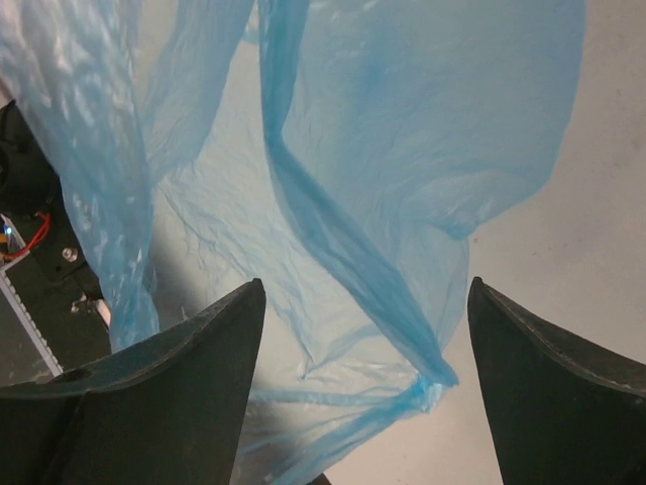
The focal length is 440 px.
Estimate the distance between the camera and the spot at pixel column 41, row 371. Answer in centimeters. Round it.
About 46 cm from the camera.

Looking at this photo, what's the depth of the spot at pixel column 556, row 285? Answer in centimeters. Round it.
Its depth is about 39 cm.

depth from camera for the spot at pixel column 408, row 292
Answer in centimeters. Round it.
It's about 41 cm away.

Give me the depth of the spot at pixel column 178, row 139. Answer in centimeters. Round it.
Approximately 47 cm.

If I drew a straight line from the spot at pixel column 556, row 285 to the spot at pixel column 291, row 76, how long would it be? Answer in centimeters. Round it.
Close to 34 cm.

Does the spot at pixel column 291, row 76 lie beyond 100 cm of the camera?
No.

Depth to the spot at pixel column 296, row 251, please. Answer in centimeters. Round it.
That's 43 cm.

